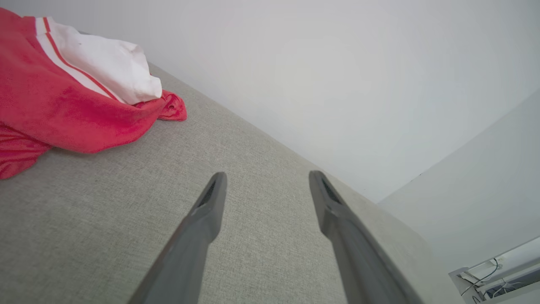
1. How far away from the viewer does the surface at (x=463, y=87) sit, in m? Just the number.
0.547
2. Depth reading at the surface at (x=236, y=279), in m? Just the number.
0.175
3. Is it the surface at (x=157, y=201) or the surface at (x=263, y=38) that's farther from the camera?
surface at (x=263, y=38)
